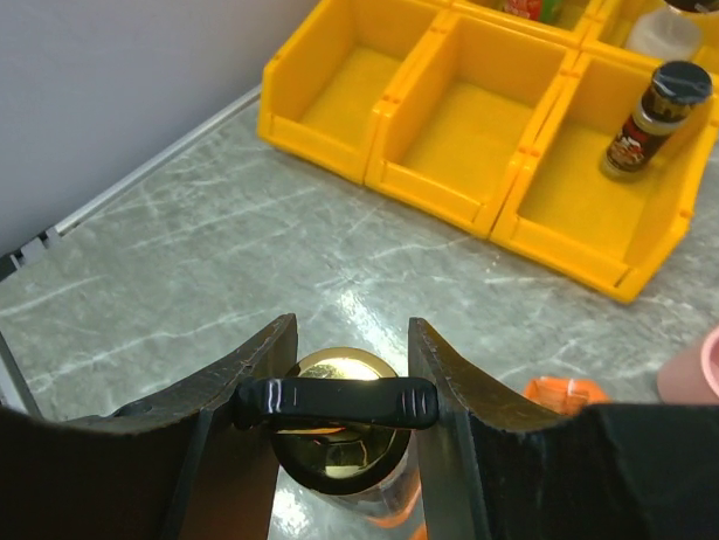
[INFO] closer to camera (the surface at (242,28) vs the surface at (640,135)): The surface at (640,135).
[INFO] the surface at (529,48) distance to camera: 15.9 inches.
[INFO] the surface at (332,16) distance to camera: 17.8 inches.
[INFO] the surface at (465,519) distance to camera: 2.5 inches.
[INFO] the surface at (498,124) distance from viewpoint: 18.0 inches.
